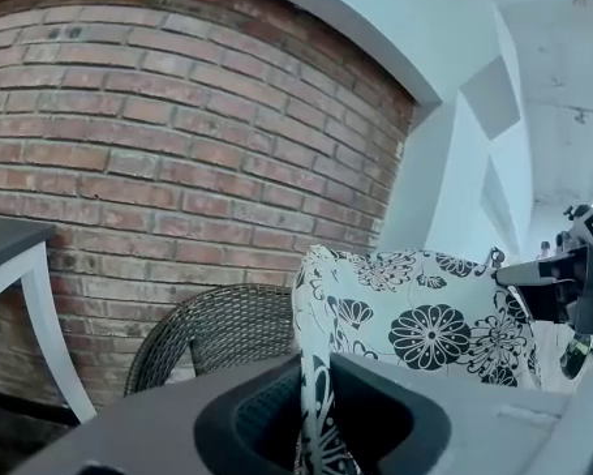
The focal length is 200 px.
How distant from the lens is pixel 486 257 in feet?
5.36

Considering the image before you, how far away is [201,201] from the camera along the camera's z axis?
45.6 cm

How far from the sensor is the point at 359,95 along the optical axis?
555 mm

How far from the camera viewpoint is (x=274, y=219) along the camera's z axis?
54.5cm

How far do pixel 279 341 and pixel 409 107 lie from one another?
978 mm

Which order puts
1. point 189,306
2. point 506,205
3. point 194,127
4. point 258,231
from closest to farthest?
point 189,306
point 194,127
point 258,231
point 506,205

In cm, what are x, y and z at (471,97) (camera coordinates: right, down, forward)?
(64.7, -56.8, 50.3)

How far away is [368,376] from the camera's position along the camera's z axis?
0.07 m

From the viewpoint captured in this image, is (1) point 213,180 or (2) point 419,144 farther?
(2) point 419,144

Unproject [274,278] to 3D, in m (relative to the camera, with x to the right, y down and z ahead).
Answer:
(-0.068, 0.123, 0.585)

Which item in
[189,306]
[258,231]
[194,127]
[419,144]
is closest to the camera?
[189,306]

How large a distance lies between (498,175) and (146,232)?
177.2 centimetres

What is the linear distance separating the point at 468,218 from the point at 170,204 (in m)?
1.07

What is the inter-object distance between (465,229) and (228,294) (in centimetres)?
95.2

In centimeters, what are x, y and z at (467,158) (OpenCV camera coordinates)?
(65.4, -32.8, 58.1)

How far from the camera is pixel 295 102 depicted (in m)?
0.49

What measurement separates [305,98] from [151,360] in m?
0.68

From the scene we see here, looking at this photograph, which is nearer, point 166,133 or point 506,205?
point 166,133

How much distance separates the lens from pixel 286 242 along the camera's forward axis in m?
0.57

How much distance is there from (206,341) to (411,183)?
0.80m

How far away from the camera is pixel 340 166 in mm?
591

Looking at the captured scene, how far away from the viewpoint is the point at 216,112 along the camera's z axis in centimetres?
42.1

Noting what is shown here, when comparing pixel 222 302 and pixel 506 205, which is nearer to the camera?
pixel 222 302
